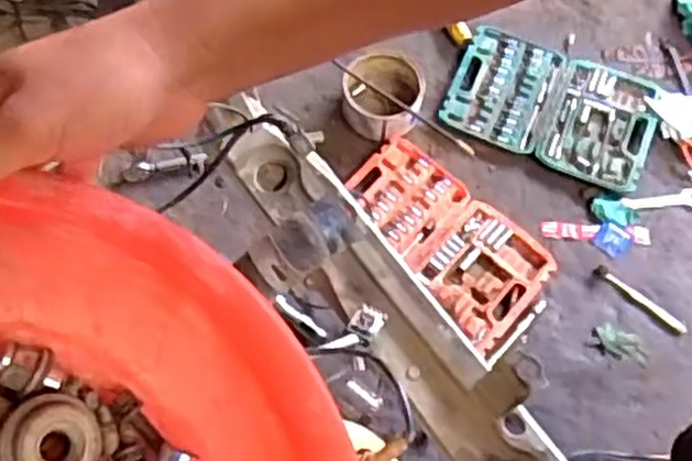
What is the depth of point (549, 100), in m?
1.575
